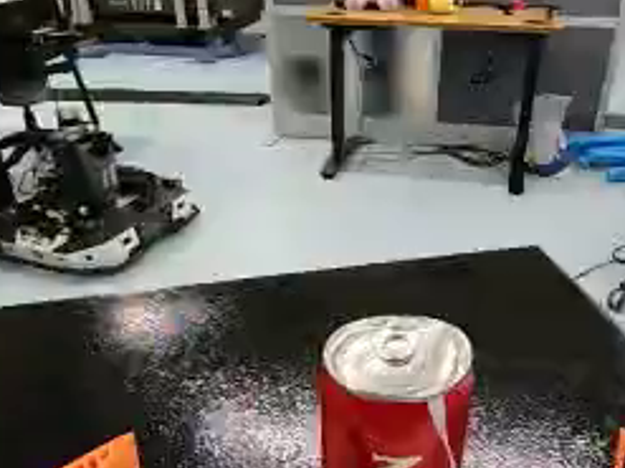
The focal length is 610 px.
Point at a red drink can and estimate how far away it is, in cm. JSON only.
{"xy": [396, 451], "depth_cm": 21.1}
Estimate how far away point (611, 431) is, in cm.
34.0
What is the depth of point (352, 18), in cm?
237.3
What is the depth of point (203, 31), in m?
5.023
